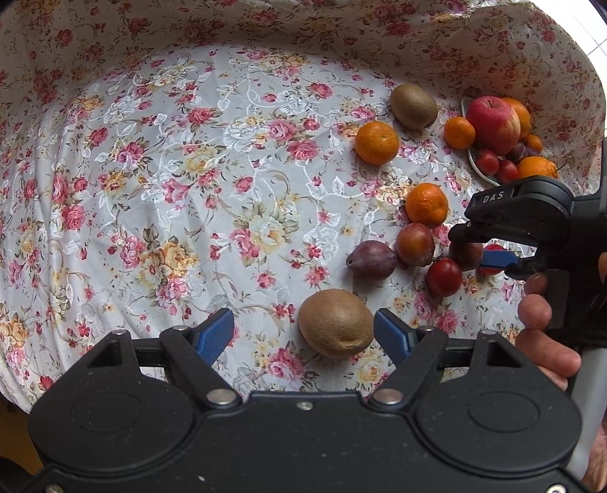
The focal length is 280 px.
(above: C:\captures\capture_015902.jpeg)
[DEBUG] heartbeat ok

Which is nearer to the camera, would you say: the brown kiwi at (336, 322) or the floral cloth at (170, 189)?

The brown kiwi

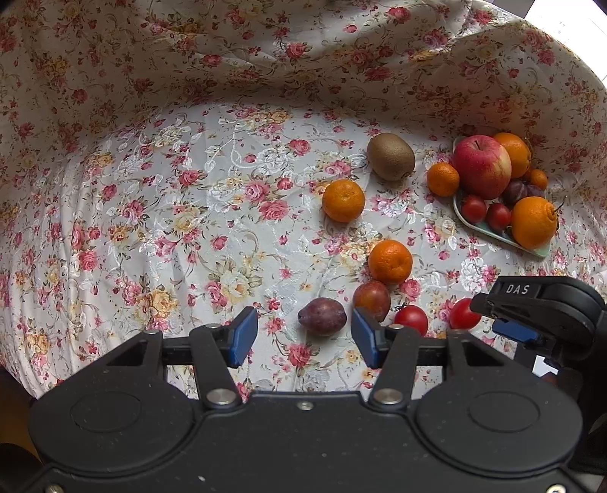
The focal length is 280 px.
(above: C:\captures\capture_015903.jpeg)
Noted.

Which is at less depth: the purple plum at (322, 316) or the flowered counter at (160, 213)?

The purple plum

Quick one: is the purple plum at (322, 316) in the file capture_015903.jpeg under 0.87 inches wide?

No

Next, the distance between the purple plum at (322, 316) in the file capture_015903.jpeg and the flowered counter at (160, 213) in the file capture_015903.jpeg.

8.2 inches

